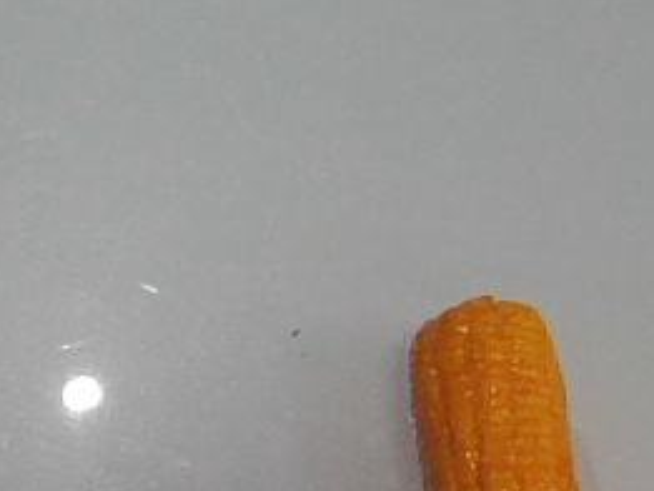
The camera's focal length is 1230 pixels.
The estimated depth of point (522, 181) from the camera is 44.9 cm.
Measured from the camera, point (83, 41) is 50.1 cm away.
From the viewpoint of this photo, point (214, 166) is 45.9 cm away.
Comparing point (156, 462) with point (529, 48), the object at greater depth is point (529, 48).
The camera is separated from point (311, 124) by 47.0 cm.
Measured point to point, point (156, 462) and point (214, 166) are 12.2 cm apart.
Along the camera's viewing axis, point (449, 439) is 34.8 cm out.
